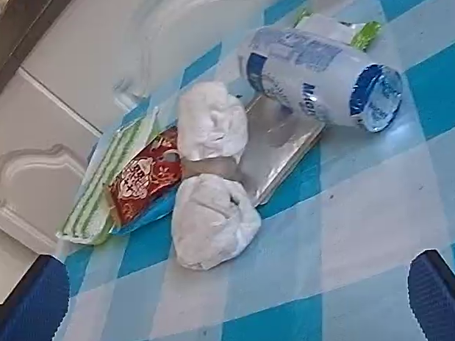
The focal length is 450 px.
Question: Is the bottle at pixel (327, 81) too wide to fit in a gripper that opens to 28 millimeters?
Answer: Yes

Question: Holding the camera still, in which sideways direction must the bottle be moved to be centred in the image?
Answer: left

